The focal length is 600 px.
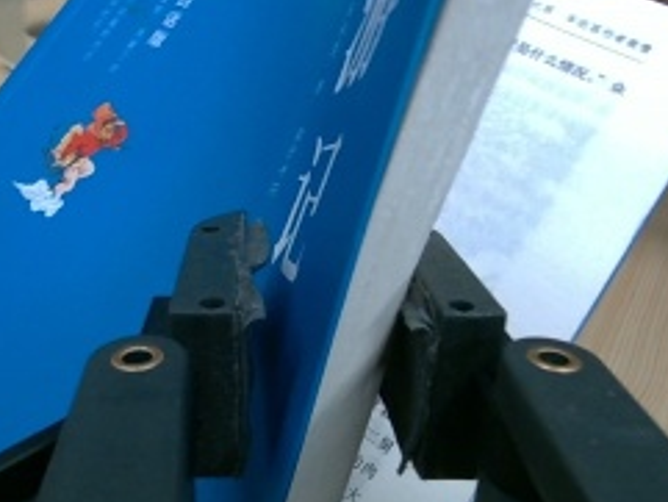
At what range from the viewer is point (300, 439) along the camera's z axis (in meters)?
0.08

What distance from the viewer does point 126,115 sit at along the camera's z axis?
17.8 centimetres

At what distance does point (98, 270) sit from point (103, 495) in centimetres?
11.3

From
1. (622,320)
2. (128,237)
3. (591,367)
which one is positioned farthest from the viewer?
(622,320)

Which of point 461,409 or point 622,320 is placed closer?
point 461,409

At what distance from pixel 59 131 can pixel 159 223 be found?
2.06 inches

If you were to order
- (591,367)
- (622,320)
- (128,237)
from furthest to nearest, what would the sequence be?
1. (622,320)
2. (128,237)
3. (591,367)

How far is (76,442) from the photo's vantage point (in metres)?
0.06

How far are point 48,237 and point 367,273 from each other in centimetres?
11.8

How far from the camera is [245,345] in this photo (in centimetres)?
8.1

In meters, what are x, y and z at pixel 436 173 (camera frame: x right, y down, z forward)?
(0.013, -0.010, 0.083)

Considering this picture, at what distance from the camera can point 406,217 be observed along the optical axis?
0.08m

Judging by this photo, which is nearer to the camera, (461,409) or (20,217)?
(461,409)

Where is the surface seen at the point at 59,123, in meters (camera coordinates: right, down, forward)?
(-0.085, -0.040, 0.181)

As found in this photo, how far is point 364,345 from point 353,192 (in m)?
0.02

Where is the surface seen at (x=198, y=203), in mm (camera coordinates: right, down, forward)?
(-36, -13, 159)

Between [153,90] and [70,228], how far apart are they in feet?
0.16

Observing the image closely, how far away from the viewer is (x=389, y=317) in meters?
0.09

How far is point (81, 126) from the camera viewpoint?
0.18 m

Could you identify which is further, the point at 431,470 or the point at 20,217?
the point at 20,217

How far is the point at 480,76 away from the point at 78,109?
0.468 ft

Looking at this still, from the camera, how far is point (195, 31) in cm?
18.8

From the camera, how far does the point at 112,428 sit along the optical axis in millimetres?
60
